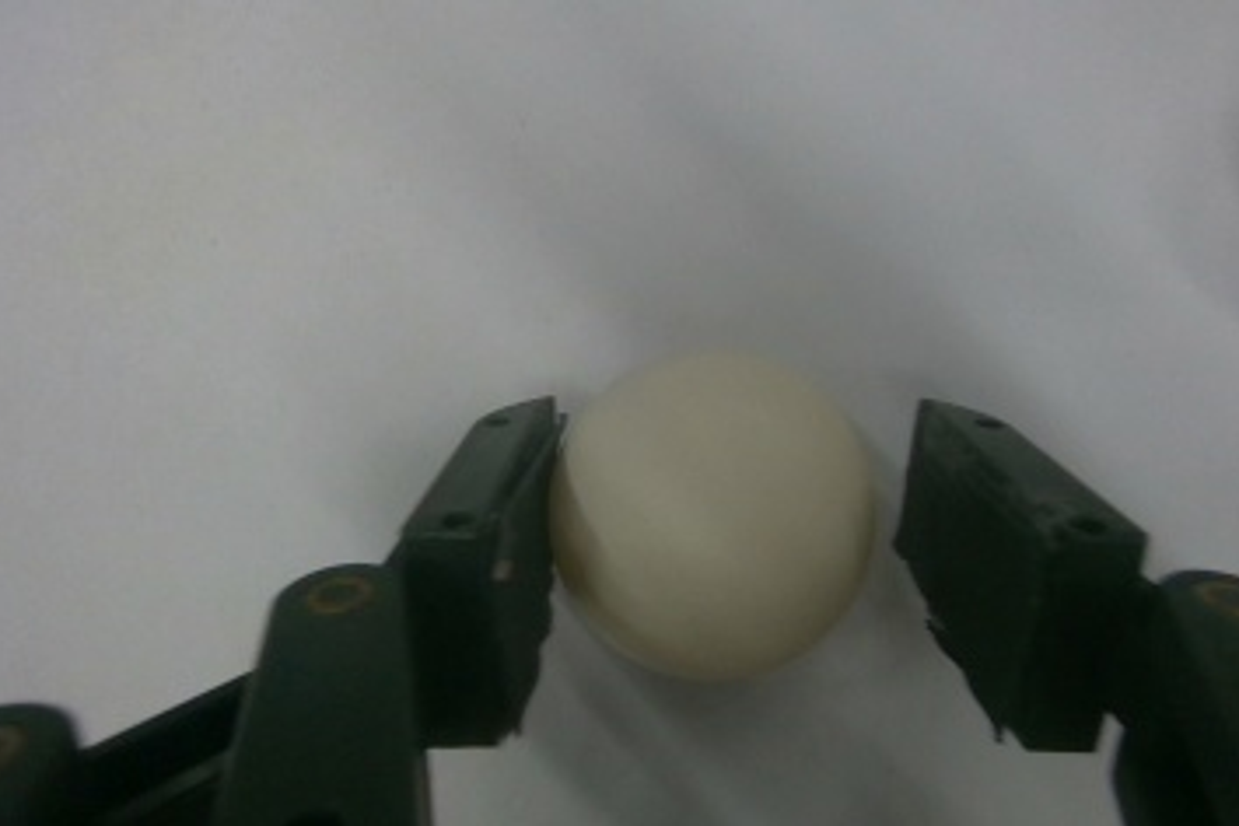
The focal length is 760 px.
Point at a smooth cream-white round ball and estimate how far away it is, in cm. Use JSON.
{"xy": [712, 495], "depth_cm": 8.1}
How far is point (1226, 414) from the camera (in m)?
0.125
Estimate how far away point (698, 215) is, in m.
0.124
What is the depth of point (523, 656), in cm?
7.5
